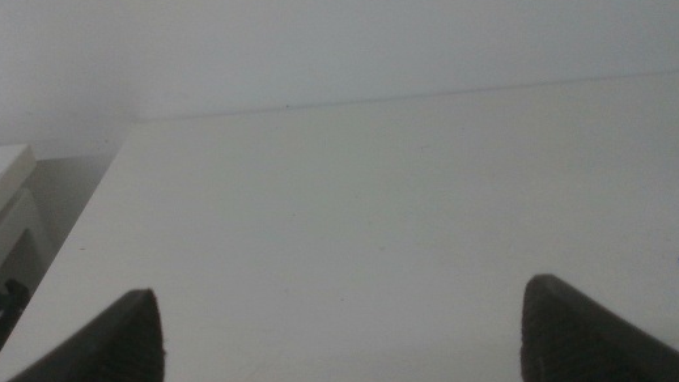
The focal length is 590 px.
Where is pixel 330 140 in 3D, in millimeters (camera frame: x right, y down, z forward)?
(-9, -48, 567)

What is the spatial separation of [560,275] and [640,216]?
0.300ft

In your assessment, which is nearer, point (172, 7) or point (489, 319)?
point (489, 319)

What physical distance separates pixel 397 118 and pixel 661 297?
31.2 cm

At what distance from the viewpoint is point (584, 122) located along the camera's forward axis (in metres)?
0.55

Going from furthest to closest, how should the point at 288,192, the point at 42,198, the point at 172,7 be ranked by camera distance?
the point at 42,198 > the point at 172,7 > the point at 288,192

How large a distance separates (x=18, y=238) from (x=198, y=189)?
210 millimetres

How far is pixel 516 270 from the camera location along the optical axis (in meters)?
0.38

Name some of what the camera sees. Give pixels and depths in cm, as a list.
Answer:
- white table (368,202): 46.4 cm

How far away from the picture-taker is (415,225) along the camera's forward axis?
16.90 inches

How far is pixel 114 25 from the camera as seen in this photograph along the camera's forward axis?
0.58 m

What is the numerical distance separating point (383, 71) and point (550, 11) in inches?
6.84

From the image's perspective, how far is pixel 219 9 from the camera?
22.57 inches

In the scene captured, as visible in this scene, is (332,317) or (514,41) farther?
(514,41)

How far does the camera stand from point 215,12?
1.885ft

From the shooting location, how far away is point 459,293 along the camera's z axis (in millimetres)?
362

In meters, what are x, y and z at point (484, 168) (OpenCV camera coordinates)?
(0.120, -0.019, 0.492)

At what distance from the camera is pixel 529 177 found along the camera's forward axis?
47.2 cm
